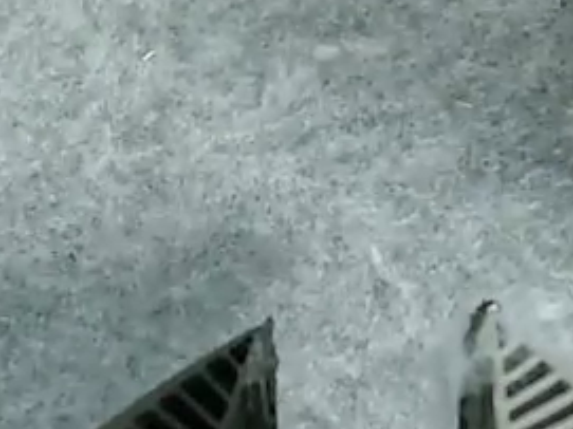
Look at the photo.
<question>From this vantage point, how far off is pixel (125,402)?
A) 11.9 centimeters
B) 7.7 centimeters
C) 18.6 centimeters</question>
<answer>C</answer>
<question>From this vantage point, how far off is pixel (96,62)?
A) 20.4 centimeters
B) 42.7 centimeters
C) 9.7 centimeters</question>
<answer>A</answer>
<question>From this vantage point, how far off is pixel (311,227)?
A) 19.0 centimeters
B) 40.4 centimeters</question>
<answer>A</answer>
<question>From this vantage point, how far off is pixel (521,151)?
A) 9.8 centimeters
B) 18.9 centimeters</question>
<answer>B</answer>
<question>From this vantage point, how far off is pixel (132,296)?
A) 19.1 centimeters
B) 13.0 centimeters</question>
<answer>A</answer>
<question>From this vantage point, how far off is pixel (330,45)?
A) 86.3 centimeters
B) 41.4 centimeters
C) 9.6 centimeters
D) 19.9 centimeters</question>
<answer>D</answer>
